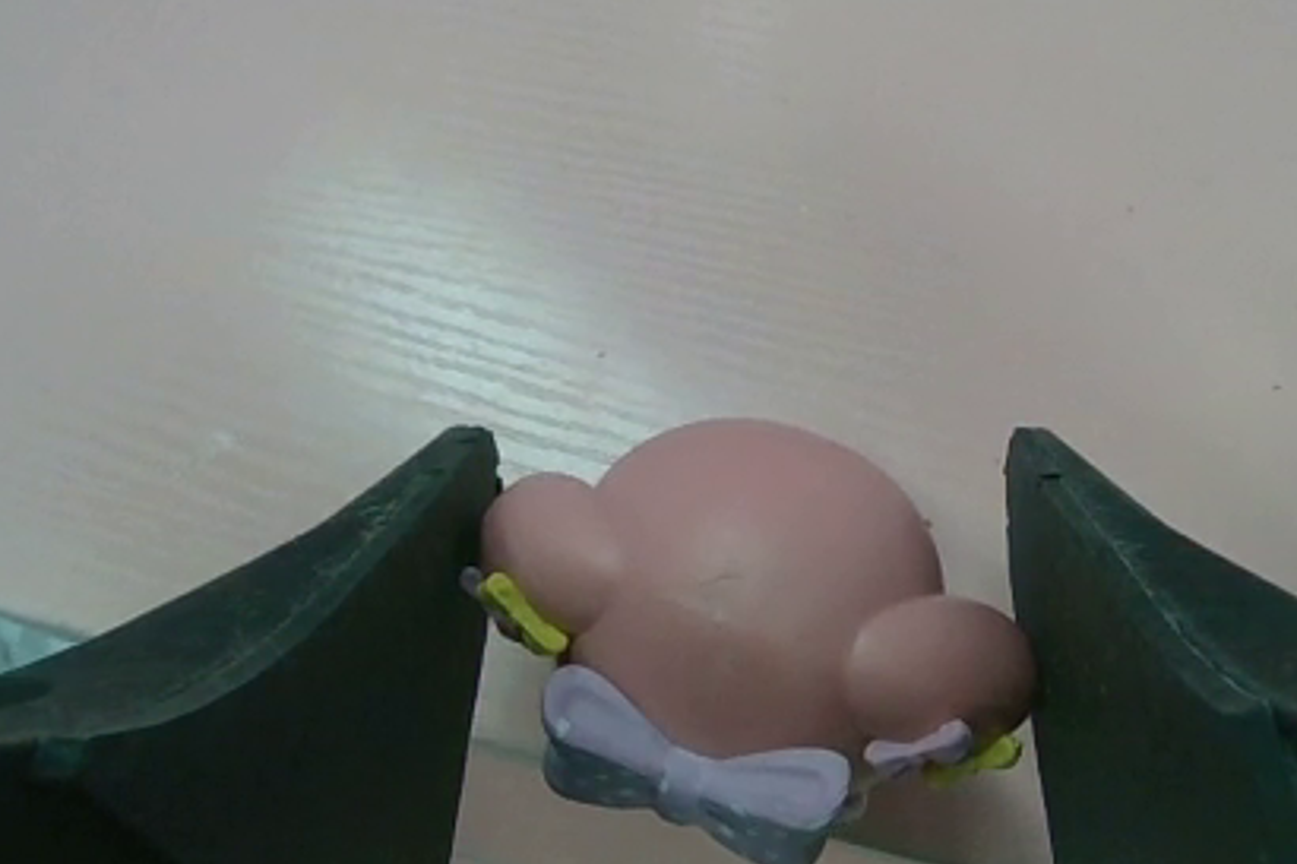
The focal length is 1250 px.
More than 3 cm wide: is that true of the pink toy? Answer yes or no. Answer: yes
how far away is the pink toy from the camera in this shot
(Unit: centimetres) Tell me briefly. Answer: From where the picture was taken, the pink toy is about 11.9 cm away.
